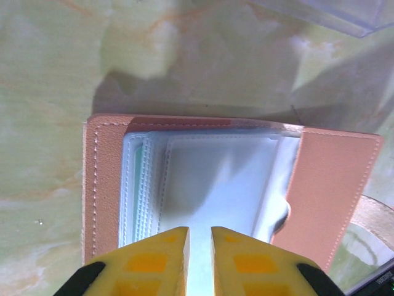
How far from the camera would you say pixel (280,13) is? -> around 10 cm
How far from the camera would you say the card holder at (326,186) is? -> around 14 cm
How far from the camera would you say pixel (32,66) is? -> around 7 cm
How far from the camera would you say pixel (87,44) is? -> around 7 cm
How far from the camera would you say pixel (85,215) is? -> around 9 cm
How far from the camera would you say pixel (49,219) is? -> around 8 cm
